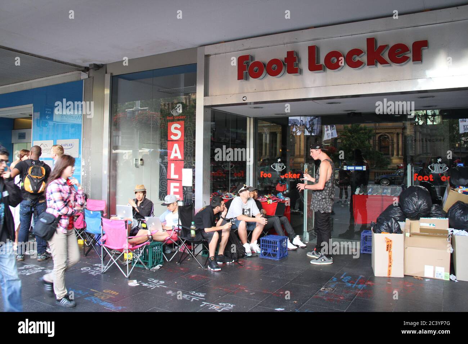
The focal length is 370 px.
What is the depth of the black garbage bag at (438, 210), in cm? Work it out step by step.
Endpoints: (429, 212), (446, 212)
Physical size ≈ 26.2 cm
Size in pixels = 446 − 429 = 17 px
Distance from the camera = focal length × physical size / size in pixels = 370 × 26.2 / 17 = 570.2 cm
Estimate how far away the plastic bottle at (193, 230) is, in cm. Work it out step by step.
Endpoints: (192, 221), (192, 237)
Physical size ≈ 26.7 cm
Size in pixels = 237 − 221 = 16 px
Distance from the camera = focal length × physical size / size in pixels = 370 × 26.7 / 16 = 617.4 cm
